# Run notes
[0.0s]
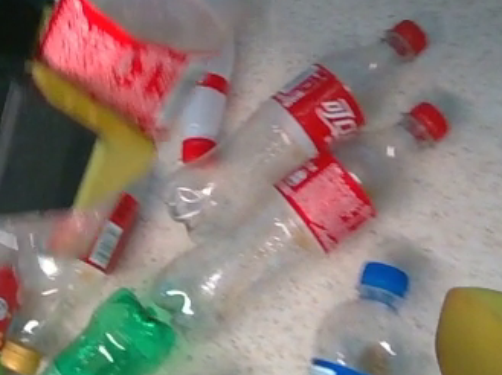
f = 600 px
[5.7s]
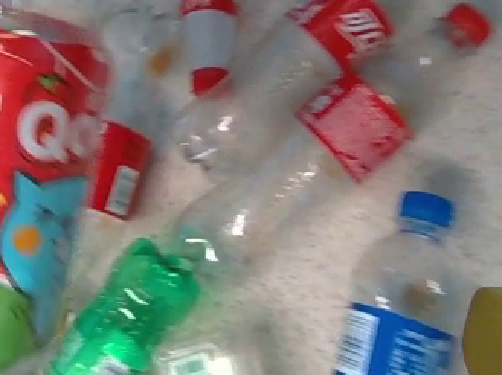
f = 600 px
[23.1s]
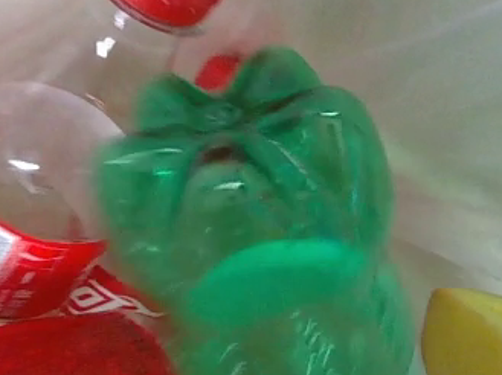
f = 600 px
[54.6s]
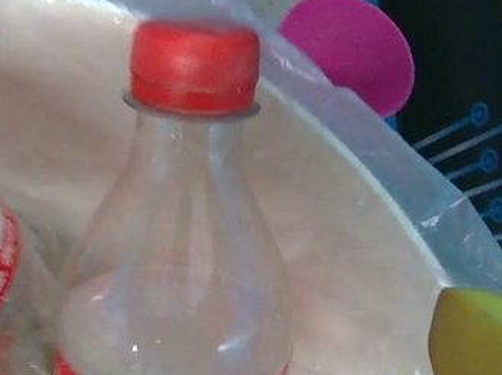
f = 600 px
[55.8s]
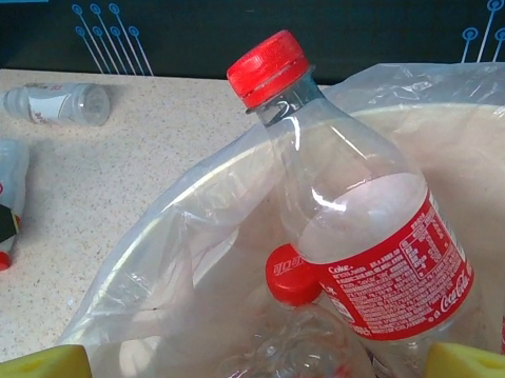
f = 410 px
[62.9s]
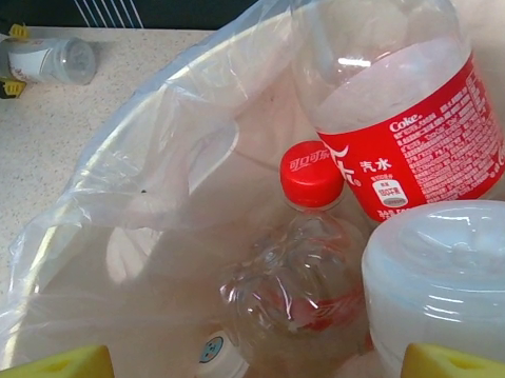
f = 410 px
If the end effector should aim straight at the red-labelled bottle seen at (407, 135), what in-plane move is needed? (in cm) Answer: 5.2 centimetres to the right, then 3.4 centimetres up
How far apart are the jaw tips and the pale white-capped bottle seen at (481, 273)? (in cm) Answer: 6.0 centimetres
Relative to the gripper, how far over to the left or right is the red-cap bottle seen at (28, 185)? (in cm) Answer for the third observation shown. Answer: 4.3 centimetres to the left
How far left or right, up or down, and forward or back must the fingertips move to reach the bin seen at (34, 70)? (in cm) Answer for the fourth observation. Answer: 4.2 centimetres to the left, then 0.2 centimetres up, then 9.2 centimetres forward
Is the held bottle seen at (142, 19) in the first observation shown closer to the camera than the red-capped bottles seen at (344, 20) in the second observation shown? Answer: yes
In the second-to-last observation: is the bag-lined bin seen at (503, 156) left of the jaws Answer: no
